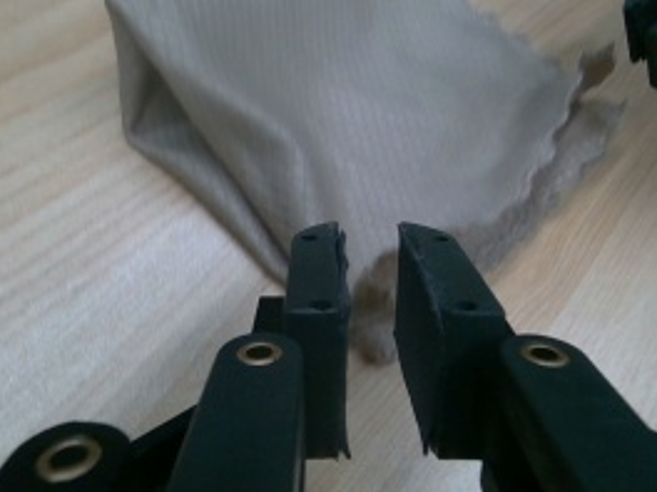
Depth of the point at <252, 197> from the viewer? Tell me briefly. The point at <252, 197> appears at a camera distance of 13.9 cm.
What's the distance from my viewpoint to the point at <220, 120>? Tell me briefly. Looking through the camera, the point at <220, 120> is about 13.9 cm away.
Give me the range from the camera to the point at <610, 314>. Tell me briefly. Seen from the camera, the point at <610, 314> lies at a depth of 14.9 cm.
